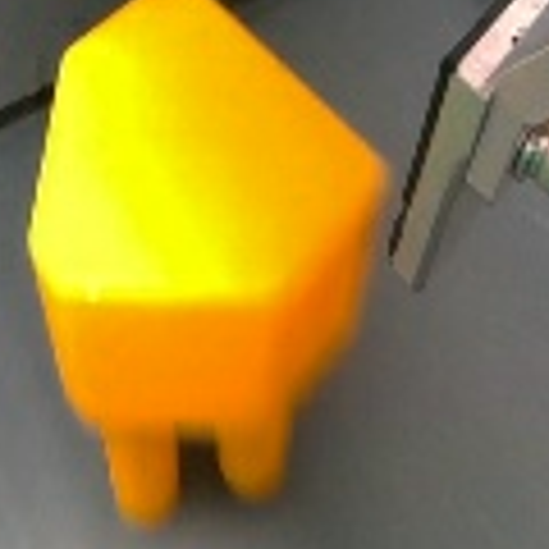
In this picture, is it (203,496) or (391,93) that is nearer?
(203,496)

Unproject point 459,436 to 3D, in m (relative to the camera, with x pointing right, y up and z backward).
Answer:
(0.056, -0.037, -0.227)

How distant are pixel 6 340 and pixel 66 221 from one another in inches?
4.47

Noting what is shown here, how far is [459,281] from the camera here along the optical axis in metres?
0.251

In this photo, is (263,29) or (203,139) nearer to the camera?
(203,139)

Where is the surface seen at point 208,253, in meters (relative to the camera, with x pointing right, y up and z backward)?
(-0.012, 0.003, -0.125)

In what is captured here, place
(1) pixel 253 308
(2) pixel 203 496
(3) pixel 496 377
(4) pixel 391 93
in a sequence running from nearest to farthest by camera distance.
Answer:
(1) pixel 253 308 < (2) pixel 203 496 < (3) pixel 496 377 < (4) pixel 391 93

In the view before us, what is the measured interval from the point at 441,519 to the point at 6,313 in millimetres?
143

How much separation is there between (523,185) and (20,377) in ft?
0.609

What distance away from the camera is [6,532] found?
7.93 inches

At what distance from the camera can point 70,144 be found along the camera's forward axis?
135 millimetres

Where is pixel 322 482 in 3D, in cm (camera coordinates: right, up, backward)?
(1.4, -4.6, -21.7)

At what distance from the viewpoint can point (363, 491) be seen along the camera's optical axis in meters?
0.217

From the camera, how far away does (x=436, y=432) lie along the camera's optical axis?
227 millimetres

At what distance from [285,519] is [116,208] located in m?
0.107

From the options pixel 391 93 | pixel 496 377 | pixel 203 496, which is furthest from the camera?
pixel 391 93

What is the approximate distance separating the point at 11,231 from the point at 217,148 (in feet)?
0.447

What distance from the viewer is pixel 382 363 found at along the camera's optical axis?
236mm

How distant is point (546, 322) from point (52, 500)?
0.538ft

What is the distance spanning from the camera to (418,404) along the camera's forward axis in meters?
0.230

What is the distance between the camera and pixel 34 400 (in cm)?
21.9

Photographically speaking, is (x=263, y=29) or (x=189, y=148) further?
(x=263, y=29)

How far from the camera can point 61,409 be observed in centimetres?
21.9
